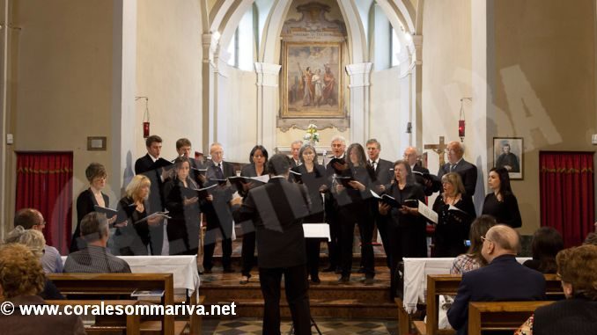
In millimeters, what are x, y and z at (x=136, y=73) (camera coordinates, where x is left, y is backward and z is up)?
(2156, -8078, 1250)

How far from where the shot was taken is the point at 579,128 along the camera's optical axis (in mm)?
7312

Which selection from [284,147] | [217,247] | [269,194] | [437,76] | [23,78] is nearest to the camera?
[269,194]

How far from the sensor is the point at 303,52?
58.0 ft

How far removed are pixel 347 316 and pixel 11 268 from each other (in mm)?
4405

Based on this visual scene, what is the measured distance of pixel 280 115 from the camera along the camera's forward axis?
17.5 m

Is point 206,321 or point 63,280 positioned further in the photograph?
point 206,321

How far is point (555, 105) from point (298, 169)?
3.24 meters

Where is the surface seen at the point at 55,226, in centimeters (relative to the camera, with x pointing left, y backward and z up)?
(283, -709, -69)

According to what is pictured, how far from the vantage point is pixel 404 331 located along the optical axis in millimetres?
5066

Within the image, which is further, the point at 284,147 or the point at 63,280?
the point at 284,147

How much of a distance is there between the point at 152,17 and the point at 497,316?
7270 millimetres

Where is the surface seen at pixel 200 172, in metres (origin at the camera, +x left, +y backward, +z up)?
(1.07, -6.64, -0.06)

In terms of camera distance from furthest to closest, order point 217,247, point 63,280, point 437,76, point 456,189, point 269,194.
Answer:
point 437,76
point 217,247
point 456,189
point 269,194
point 63,280

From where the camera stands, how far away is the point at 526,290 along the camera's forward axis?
3131mm

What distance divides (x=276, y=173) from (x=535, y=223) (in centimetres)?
404

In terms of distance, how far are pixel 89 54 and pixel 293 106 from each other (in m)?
10.7

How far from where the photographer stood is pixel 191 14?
38.4ft

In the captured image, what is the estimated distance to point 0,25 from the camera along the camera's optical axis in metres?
6.94

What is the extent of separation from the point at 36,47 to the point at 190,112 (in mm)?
4788

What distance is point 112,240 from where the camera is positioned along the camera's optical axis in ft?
22.0

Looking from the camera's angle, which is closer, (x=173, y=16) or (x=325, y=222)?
(x=325, y=222)

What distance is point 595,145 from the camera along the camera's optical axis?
7266 mm
